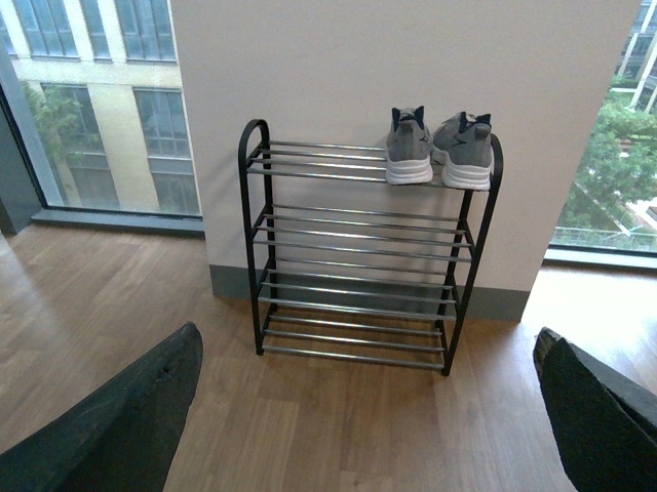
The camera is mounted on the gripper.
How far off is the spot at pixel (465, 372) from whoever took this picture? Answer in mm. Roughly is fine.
Somewhere near 951 millimetres.
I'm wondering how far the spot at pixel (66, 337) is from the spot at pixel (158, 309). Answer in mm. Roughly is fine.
Estimated: 240 millimetres.
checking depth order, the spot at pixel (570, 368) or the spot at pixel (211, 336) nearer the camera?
Closer: the spot at pixel (570, 368)
